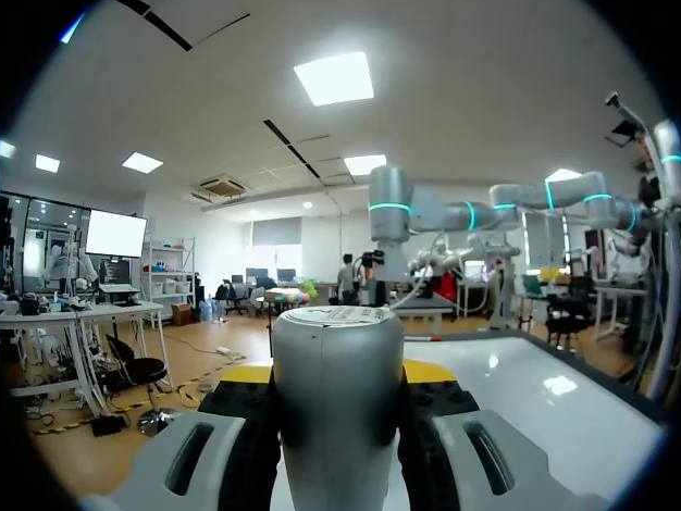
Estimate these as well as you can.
[request] Is the spot at pixel (185, 115) located more distant from the camera compared to the spot at pixel (276, 223)? (Y/N)
[reply] N
[request] Is the spot at pixel (194, 199) located more distant from the camera compared to the spot at pixel (467, 87)? (Y/N)
[reply] Y
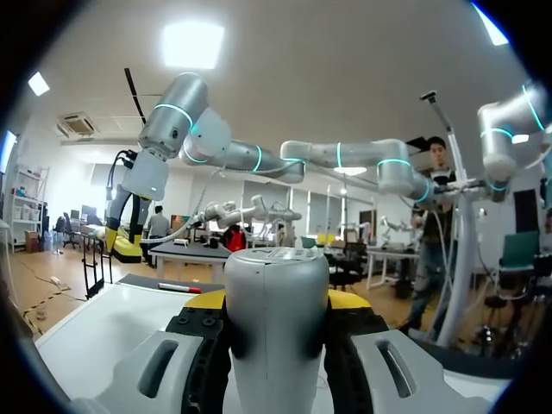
[request] Is the spot at pixel (367, 271) located more distant from the camera compared to the spot at pixel (325, 117)? (Y/N)
[reply] Y
[request] Is the spot at pixel (202, 161) located more distant from the camera compared to the spot at pixel (424, 139)? (Y/N)
[reply] N
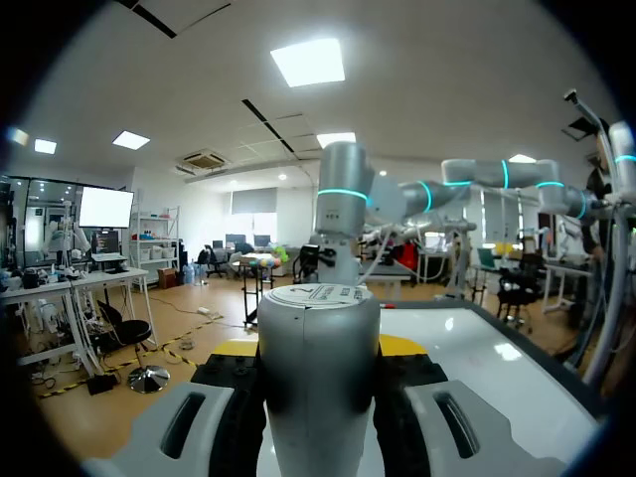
[request] Is the spot at pixel (434, 351) located more distant from the camera compared to the spot at pixel (189, 180)? (Y/N)
[reply] N
[request] Is the spot at pixel (302, 238) located more distant from the camera compared to the spot at pixel (431, 252)? (Y/N)
[reply] Y
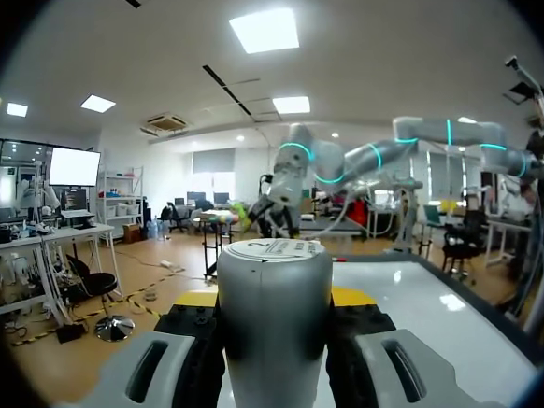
[request] Is the spot at pixel (202, 78) located more distant from the camera compared to the spot at pixel (189, 188)? (Y/N)
[reply] N
[request] Is the spot at pixel (140, 224) located more distant from the camera compared to the spot at pixel (282, 85)? (Y/N)
[reply] Y
